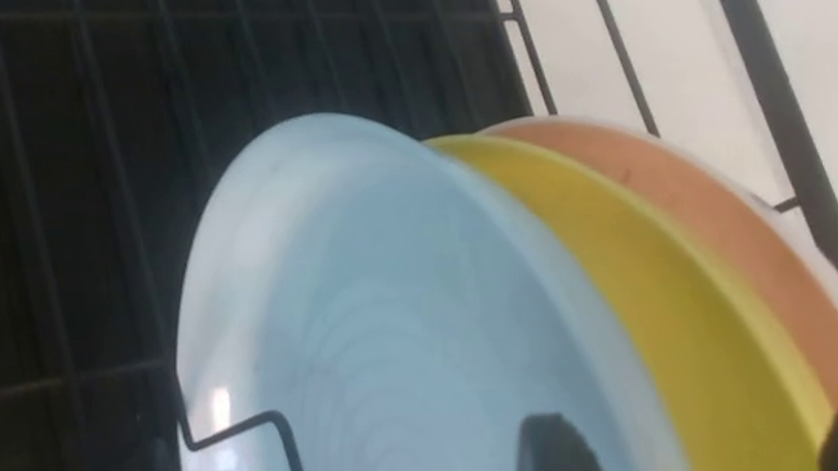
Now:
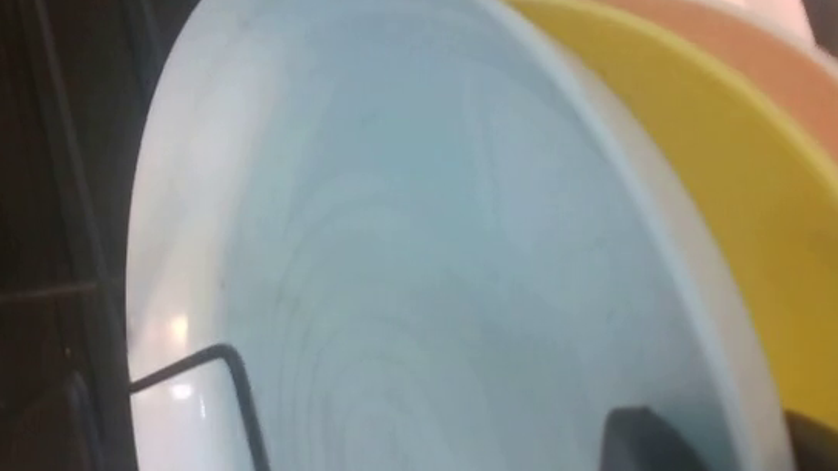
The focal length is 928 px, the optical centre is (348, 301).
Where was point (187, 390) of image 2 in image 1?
[248, 443]
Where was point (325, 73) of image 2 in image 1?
[359, 185]
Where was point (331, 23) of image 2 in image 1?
[363, 150]
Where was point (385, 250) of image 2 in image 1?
[413, 325]
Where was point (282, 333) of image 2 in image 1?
[329, 393]
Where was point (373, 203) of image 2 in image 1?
[401, 288]
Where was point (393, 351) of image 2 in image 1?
[422, 409]
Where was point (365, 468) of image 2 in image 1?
out of view
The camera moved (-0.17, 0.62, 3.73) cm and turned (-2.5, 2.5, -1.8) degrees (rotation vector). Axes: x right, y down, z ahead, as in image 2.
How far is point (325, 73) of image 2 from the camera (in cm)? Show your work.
In image 1: (359, 185)
Lens distortion: small
Without the rotation = (359, 185) rotated by (2.5, -2.5, 1.8) degrees = (323, 143)
Parallax in y = 143 − 73 = 70 px
Pixels from centre = 143 − 301 = -158 px
Depth = (focal length × move down − pixels from centre × move ahead) / parallax = (928 × 0.62 − (-158) × 3.73) / 70 = (575.36 − (-589.34)) / 70 = 1164.7 / 70 = 16.6 cm
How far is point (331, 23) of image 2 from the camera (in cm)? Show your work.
In image 1: (363, 150)
Lens distortion: small
Without the rotation = (363, 150) rotated by (2.5, -2.5, 1.8) degrees = (328, 108)
Parallax in y = 108 − 23 = 85 px
Pixels from centre = 108 − 301 = -193 px
Depth = (focal length × move down − pixels from centre × move ahead) / parallax = (928 × 0.62 − (-193) × 3.73) / 85 = (575.36 − (-719.89)) / 85 = 1295.25 / 85 = 15.2 cm
